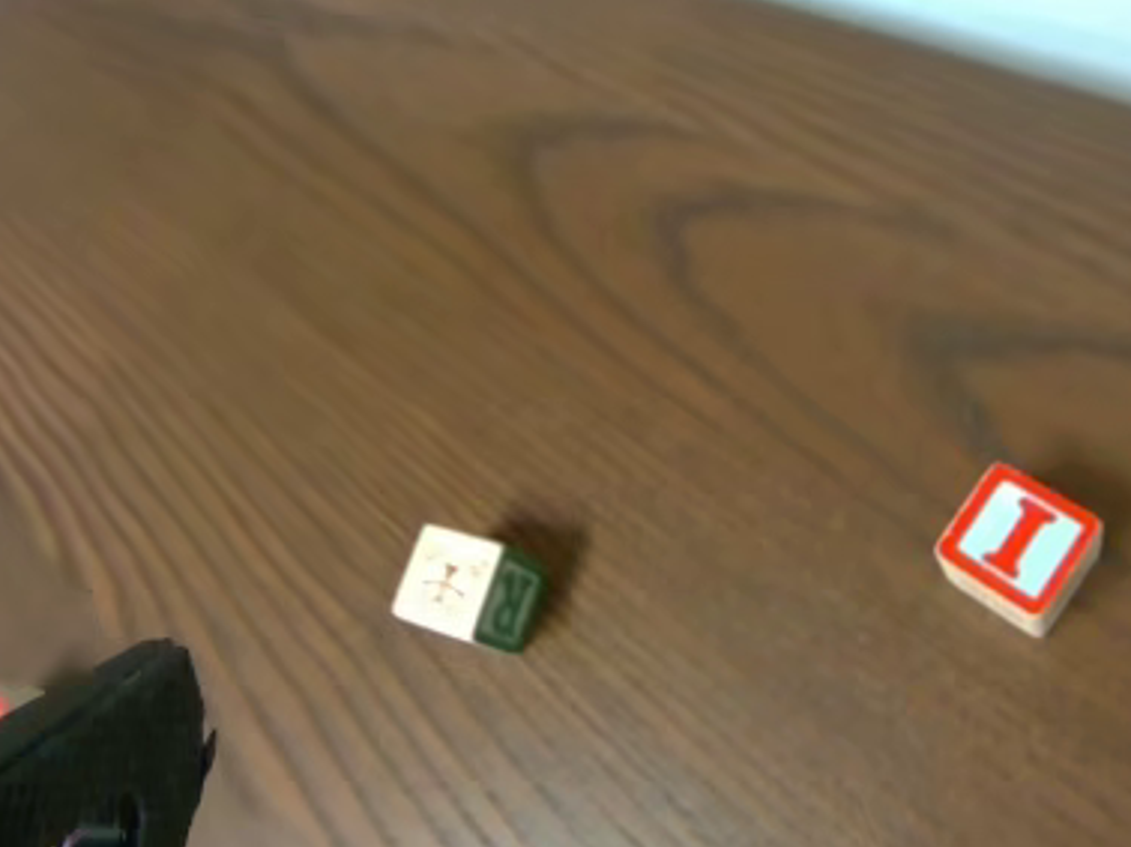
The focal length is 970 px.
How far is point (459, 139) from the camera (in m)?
0.426
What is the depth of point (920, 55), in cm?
35.4
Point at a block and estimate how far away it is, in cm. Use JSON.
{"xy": [1015, 552], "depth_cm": 24.2}
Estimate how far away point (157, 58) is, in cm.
54.6
